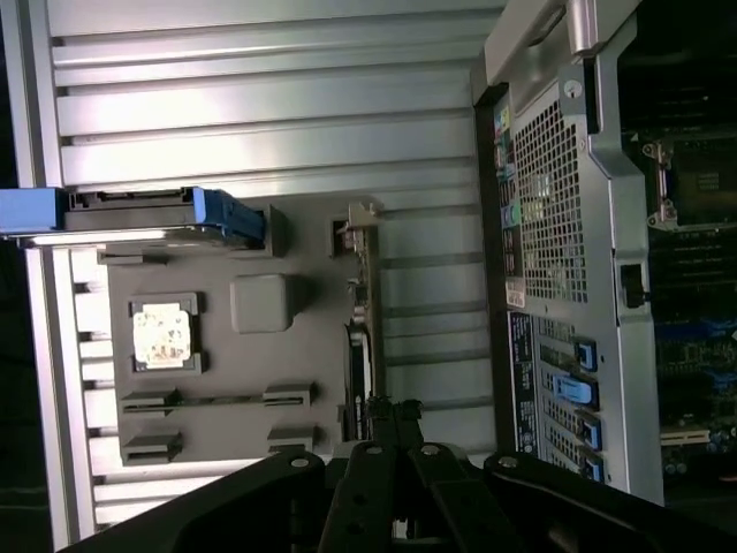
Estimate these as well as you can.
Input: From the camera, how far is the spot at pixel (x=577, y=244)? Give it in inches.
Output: 9 inches
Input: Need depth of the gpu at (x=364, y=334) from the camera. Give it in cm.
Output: 29 centimeters
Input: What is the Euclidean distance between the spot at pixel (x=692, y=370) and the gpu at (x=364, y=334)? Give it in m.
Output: 0.27 meters
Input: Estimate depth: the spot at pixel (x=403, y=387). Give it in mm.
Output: 372 millimeters
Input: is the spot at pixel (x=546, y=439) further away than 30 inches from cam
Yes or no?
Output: no
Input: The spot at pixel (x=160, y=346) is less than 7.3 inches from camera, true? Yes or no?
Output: no
